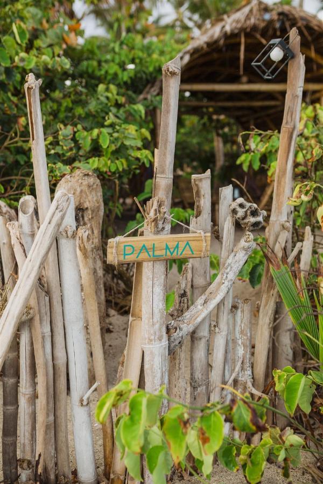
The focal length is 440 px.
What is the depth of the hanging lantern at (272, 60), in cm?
185.2
